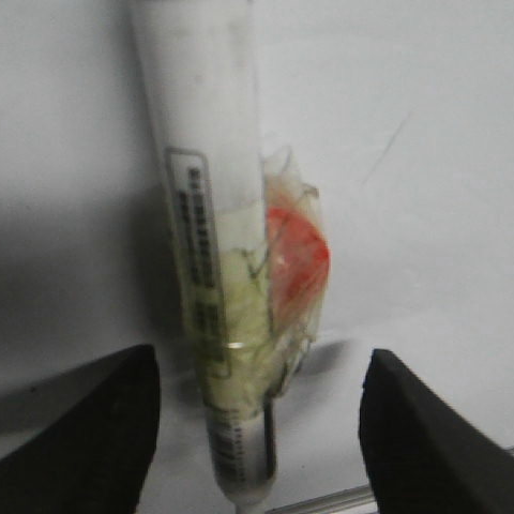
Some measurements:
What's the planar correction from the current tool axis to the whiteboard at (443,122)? 3.7 cm to the right, 5.5 cm up
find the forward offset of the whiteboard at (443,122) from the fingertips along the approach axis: 1.1 cm
